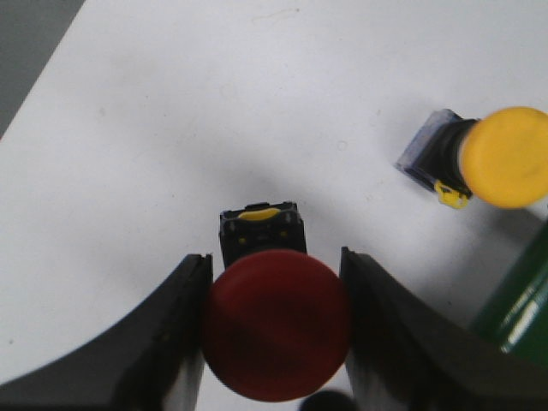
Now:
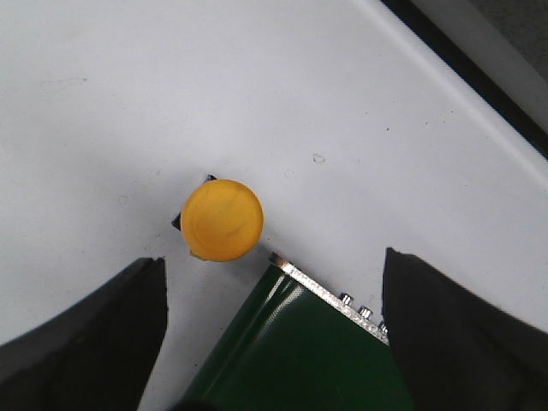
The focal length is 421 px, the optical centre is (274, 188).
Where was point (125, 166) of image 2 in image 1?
[343, 107]
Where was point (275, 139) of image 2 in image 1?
[516, 61]
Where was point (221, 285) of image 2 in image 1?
[454, 239]
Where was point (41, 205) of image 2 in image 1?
[262, 155]
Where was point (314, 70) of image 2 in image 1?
out of view
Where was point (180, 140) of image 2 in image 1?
[402, 72]
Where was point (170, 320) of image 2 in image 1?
[399, 277]
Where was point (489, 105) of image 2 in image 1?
out of view
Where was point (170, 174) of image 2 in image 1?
[392, 112]
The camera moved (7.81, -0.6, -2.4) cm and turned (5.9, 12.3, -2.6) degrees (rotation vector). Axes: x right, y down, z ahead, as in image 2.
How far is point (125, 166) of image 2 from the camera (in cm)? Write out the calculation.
In image 1: (343, 107)
Lens distortion: small
With the camera's turn undone = (343, 107) rotated by (-5.9, -12.3, 2.6) degrees = (254, 153)
Parallax in x = 254 - 125 = 129 px
Pixels from centre = 254 - 274 = -20 px
Depth = (focal length * move right - pixels from centre * move ahead) / parallax = (421 * 7.81 - (-20) * (-2.4)) / 129 = (3288.01 - 48) / 129 = 3240.01 / 129 = 25.1 cm
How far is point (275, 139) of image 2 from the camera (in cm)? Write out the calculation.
In image 1: (516, 61)
Lens distortion: small
With the camera's turn undone = (516, 61) rotated by (-5.9, -12.3, 2.6) degrees = (407, 124)
Parallax in x = 407 - 275 = 132 px
Pixels from centre = 407 - 274 = 133 px
Depth = (focal length * move right - pixels from centre * move ahead) / parallax = (421 * 7.81 - 133 * (-2.4)) / 132 = (3288.01 - (-319.2)) / 132 = 3607.21 / 132 = 27.3 cm
